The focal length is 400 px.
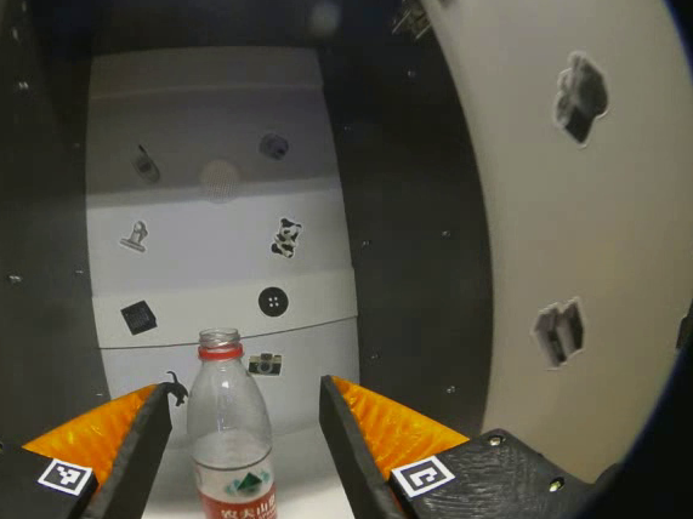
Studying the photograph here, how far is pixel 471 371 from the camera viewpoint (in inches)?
11.04

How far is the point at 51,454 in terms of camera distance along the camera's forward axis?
8.4 centimetres

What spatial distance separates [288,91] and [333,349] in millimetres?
408

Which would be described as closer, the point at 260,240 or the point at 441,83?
the point at 441,83

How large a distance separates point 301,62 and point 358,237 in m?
0.300

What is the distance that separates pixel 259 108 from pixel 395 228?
0.893 ft

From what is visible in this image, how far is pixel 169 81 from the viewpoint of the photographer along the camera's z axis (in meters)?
0.424

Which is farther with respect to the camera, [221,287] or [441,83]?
[221,287]

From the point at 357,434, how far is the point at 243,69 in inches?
20.59

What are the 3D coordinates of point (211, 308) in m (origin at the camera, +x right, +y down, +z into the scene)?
(-0.160, 0.072, 0.448)

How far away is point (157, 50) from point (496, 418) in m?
0.606

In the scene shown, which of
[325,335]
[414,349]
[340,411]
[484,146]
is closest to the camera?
[340,411]

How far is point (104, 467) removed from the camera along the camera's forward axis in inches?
3.51

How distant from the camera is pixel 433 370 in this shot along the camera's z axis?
33.4 centimetres

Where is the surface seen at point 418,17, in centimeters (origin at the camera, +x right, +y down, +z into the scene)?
(7.4, -21.6, 25.6)

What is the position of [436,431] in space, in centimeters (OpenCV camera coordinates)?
(3.7, 7.2, 12.8)

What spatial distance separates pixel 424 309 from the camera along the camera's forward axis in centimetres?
34.6

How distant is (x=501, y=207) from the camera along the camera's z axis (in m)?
0.235

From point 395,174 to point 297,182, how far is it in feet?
0.573

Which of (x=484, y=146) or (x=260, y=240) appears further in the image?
(x=260, y=240)

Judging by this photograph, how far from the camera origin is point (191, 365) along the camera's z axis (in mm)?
435

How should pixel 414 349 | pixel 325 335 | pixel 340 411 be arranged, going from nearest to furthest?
pixel 340 411
pixel 414 349
pixel 325 335

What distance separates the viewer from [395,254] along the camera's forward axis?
39.1 centimetres
